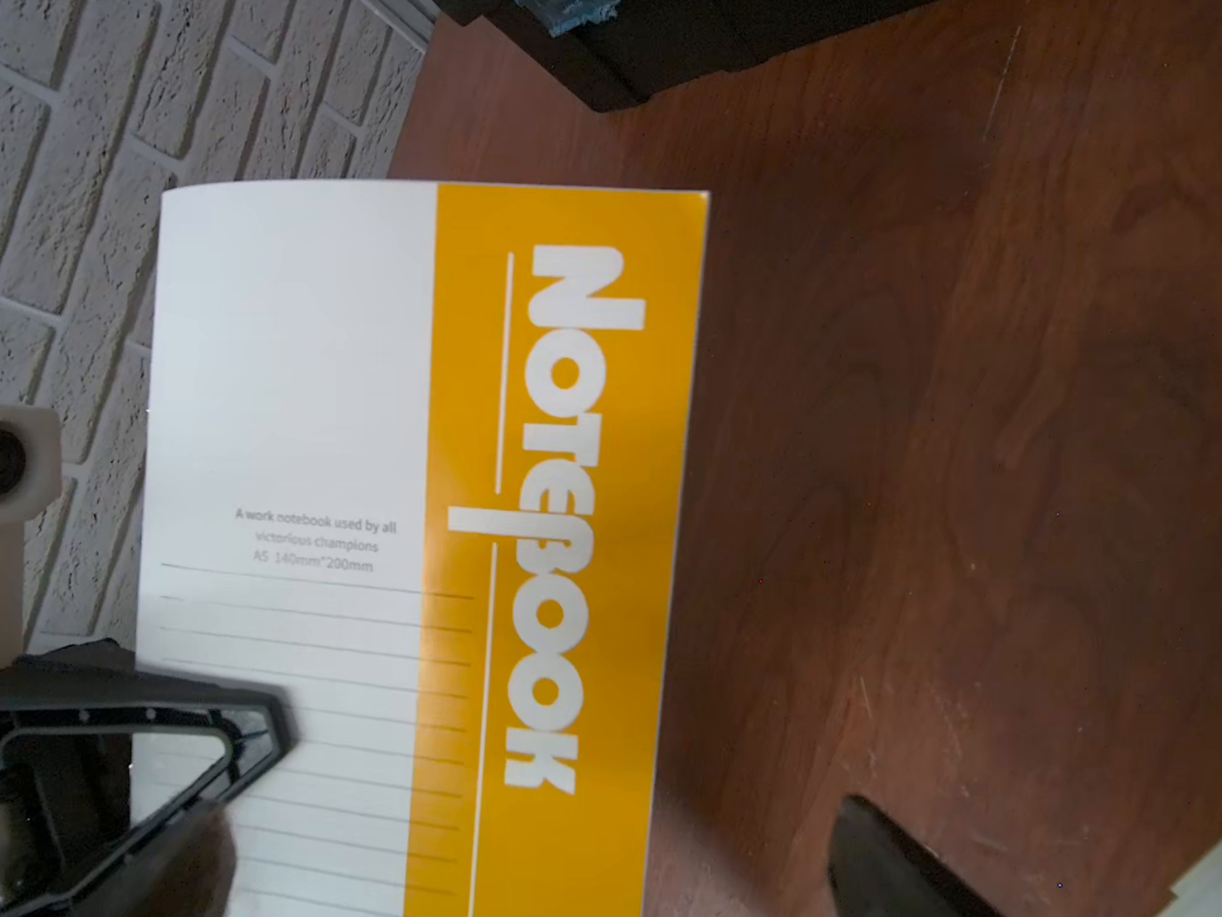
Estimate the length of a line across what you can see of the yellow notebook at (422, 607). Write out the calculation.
Physical span ≈ 13.8 cm
Endpoints: (141, 590), (667, 622)
Apparent span = √((667 − 141)² + (622 − 590)²) = 527 px
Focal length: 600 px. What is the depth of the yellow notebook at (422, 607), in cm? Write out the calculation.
Distance from the camera = focal length × physical span / apparent span = 600 × 13.8 / 527 = 15.7 cm
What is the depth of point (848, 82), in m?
0.229
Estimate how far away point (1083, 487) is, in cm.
15.1
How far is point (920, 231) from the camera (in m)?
0.196
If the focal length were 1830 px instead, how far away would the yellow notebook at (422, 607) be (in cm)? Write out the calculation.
Distance from the camera = focal length × physical span / apparent span = 1830 × 13.8 / 527 = 47.9 cm
